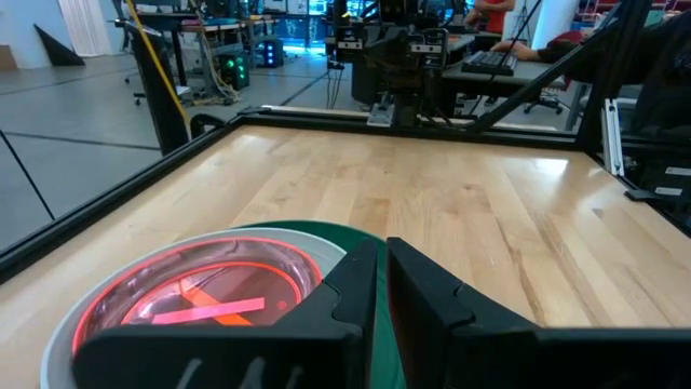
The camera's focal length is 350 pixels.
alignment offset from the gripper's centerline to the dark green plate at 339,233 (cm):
left 2.0; down 9.4
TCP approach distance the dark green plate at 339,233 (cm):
21.2
